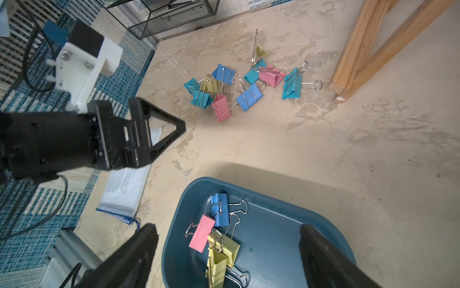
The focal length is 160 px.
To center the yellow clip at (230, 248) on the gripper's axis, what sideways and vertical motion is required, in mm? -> The sideways and vertical offset from the gripper's axis to the yellow clip at (230, 248) is 5 mm to the right and 167 mm down.
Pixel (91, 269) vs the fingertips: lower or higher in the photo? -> In the photo, pixel (91, 269) appears lower than the fingertips.
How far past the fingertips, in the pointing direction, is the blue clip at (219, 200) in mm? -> Around 154 mm to go.
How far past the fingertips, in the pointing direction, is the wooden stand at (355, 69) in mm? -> Around 201 mm to go.
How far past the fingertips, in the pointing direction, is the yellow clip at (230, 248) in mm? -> Around 97 mm to go.
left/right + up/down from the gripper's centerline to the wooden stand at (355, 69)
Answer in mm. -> 190 mm to the right and 71 mm up in the gripper frame.
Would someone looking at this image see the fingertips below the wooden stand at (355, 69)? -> Yes.
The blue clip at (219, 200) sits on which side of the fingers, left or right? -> Pretty sure it's left.
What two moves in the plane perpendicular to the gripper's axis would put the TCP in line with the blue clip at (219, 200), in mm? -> The alignment correction needed for the blue clip at (219, 200) in the tool frame is 15 mm to the left and 128 mm down.
